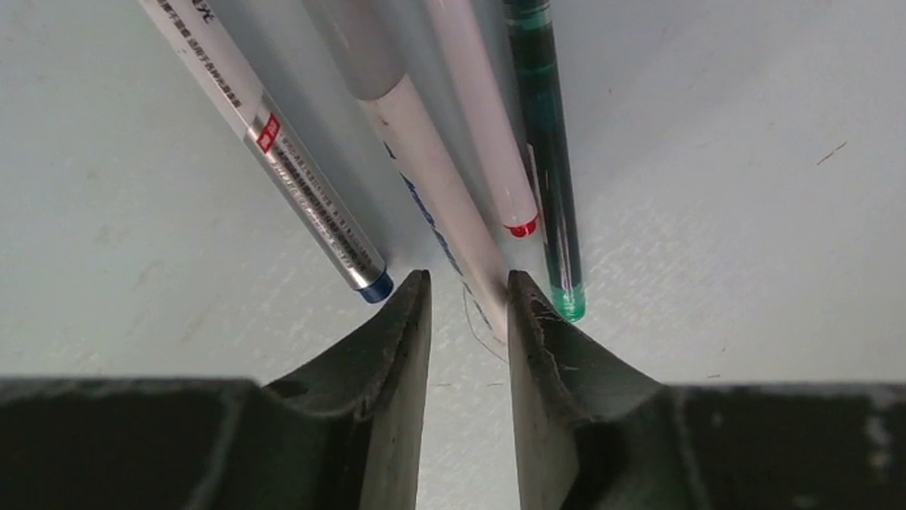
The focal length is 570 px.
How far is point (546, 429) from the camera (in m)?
0.072
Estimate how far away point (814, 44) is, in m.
0.143
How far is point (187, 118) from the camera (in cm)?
12.3
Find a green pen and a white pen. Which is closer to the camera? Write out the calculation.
Green pen: pixel (561, 220), depth ≈ 14.8 cm
White pen: pixel (336, 3), depth ≈ 11.1 cm
Compare the depths: 11.1 < 14.8
Answer: white pen
